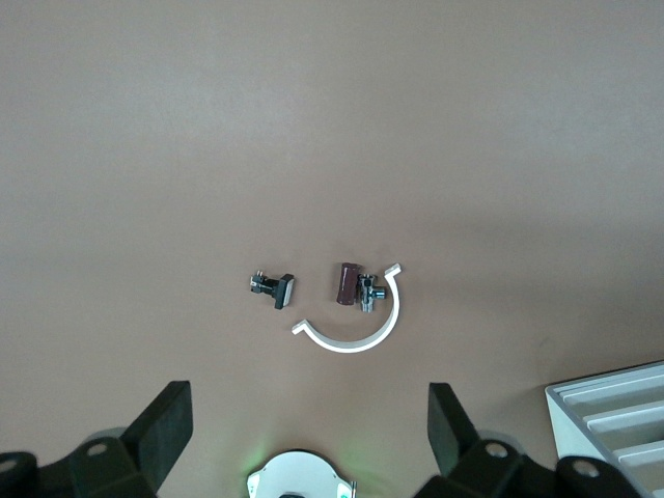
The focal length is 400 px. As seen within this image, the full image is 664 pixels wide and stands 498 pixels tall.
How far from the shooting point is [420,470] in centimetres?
71.5

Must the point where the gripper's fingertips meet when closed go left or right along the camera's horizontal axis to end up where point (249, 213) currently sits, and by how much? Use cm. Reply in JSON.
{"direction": "left", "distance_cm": 12.2}

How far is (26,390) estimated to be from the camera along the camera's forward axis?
71.4 centimetres

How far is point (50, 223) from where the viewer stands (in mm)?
639

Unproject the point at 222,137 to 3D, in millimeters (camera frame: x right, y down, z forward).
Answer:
(-167, -172, 595)

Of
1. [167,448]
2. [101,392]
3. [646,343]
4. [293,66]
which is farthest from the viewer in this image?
[101,392]

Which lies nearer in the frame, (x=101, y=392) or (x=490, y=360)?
(x=490, y=360)

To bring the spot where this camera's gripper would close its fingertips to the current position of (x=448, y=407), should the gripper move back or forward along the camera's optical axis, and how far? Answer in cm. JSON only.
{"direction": "back", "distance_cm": 3.6}

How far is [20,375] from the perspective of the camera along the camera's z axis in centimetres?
70.7

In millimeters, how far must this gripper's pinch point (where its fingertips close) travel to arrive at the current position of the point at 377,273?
475

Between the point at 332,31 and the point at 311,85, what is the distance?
0.250ft

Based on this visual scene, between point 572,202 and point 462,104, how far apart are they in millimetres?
221

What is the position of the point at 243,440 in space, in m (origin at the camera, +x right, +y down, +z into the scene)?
(-0.165, 0.335, 0.717)

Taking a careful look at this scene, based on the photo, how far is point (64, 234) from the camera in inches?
25.28

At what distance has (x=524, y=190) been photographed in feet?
1.941

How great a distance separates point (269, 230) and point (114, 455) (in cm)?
52.8

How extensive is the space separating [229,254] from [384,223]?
247 millimetres

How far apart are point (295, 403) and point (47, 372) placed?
44.2cm

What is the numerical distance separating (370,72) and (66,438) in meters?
0.825

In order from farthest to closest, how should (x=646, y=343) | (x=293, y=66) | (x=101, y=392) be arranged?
(x=101, y=392)
(x=646, y=343)
(x=293, y=66)

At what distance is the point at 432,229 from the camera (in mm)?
612

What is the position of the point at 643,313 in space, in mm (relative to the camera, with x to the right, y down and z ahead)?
(486, 95, 627)

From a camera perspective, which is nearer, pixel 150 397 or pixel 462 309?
pixel 462 309

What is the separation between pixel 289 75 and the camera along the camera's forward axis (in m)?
0.570

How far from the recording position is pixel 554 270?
0.618 meters

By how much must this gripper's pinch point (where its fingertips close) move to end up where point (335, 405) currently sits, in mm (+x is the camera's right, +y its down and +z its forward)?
(11, 199, 527)

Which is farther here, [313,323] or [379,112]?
[313,323]
